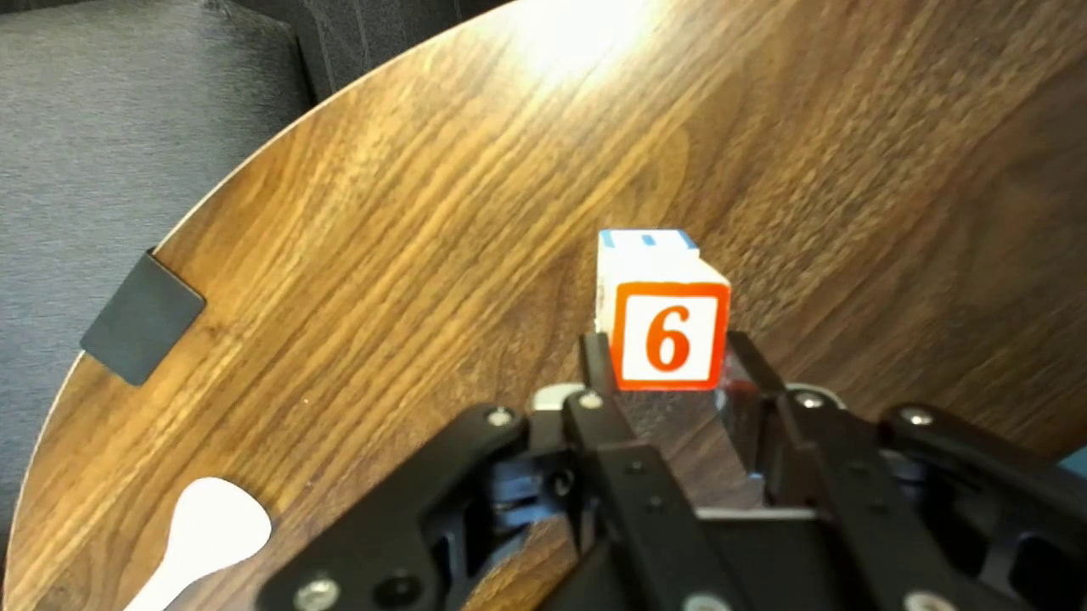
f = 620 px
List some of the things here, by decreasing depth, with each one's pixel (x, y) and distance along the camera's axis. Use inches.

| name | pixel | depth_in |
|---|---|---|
| gray fabric sofa | [117, 117] | 33.1 |
| white plastic spoon | [216, 524] | 10.0 |

